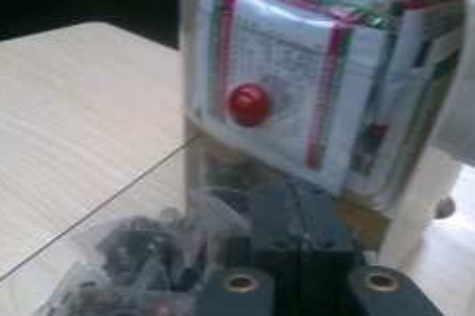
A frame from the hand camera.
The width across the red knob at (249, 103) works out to 0.7 in.
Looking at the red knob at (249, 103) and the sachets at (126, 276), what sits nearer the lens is the red knob.
